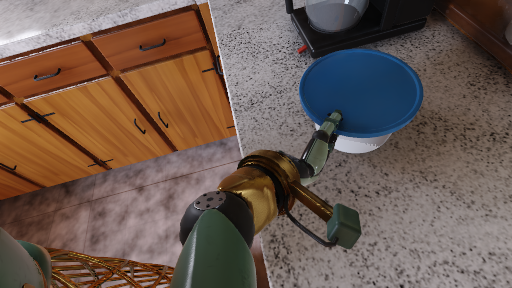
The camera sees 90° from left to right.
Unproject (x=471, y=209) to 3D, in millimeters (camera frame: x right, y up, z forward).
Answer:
(290, -88, 346)

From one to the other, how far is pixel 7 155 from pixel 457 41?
5.804 ft

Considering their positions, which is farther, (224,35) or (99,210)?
(99,210)

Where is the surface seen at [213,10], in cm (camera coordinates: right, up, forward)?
(-12.2, 38.2, 73.5)

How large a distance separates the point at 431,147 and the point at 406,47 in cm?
24.4

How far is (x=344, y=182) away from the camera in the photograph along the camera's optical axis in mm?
395

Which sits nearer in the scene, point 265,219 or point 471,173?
point 265,219

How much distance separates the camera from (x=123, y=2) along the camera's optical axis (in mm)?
856

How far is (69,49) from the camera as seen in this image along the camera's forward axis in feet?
2.92

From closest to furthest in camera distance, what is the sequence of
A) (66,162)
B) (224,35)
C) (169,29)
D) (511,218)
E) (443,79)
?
(511,218), (443,79), (224,35), (169,29), (66,162)

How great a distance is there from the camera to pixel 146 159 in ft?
4.88

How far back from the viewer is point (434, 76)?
18.82 inches

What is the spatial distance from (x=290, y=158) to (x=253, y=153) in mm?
41

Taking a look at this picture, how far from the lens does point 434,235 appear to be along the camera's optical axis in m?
0.34

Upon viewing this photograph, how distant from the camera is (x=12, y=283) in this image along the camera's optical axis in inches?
8.51

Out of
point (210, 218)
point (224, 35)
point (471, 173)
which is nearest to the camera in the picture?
point (210, 218)

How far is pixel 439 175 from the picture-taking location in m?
0.38

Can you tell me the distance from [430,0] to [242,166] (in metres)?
0.52

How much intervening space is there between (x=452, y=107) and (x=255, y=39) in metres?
0.43

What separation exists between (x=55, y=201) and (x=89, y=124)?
29.40 inches

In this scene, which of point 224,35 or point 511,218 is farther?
point 224,35

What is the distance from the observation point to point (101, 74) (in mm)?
993

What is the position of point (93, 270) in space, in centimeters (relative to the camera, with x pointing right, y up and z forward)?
(-33.2, -25.9, 52.5)
